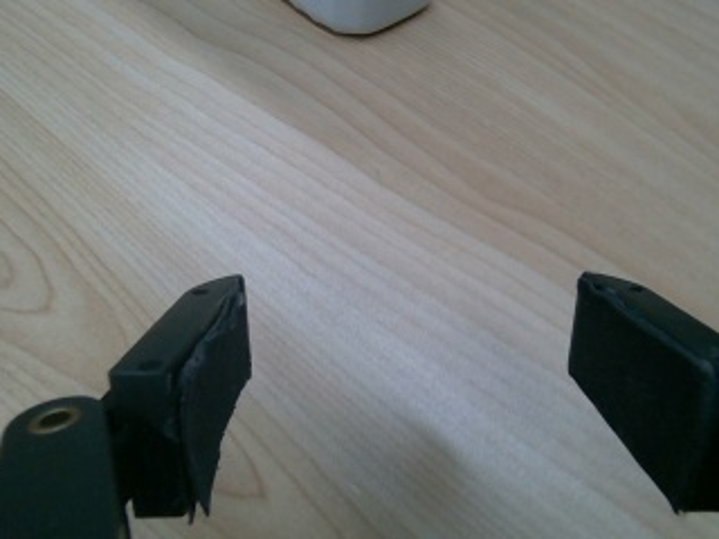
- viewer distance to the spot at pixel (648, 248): 0.177 m.
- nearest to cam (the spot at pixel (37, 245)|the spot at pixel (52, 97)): The spot at pixel (37, 245).
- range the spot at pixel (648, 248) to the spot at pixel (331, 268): 0.118 m.
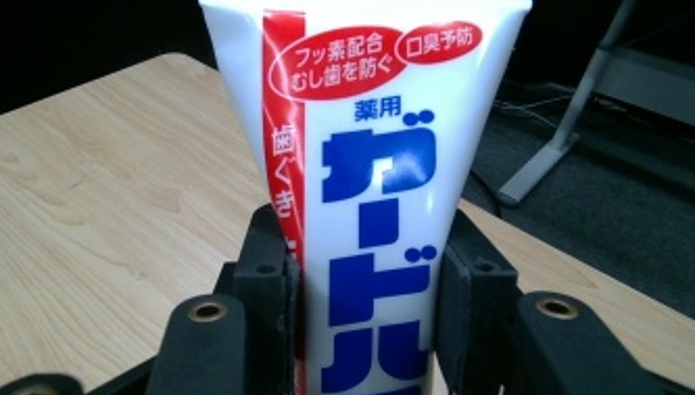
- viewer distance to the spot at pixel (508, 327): 0.075 m.
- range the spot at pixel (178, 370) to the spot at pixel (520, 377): 0.050 m.
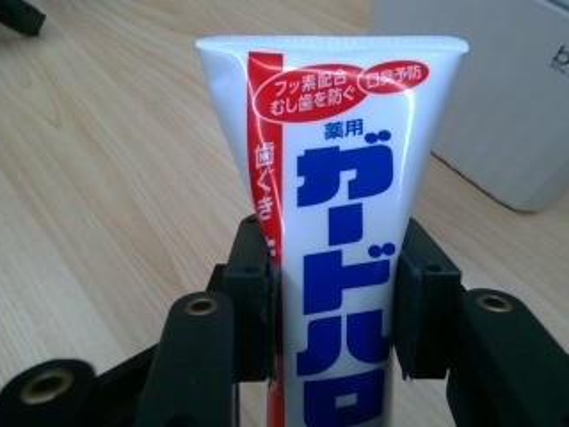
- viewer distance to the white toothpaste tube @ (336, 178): 0.074 m.
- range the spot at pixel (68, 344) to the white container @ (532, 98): 0.247 m.
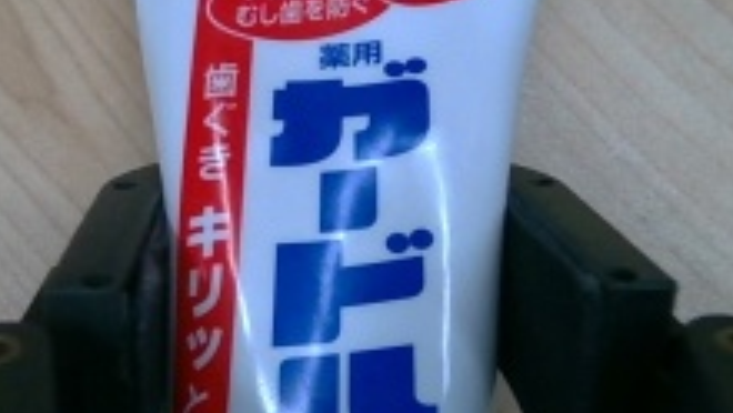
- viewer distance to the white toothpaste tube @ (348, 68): 0.080 m.
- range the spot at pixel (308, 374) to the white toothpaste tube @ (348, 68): 0.033 m.
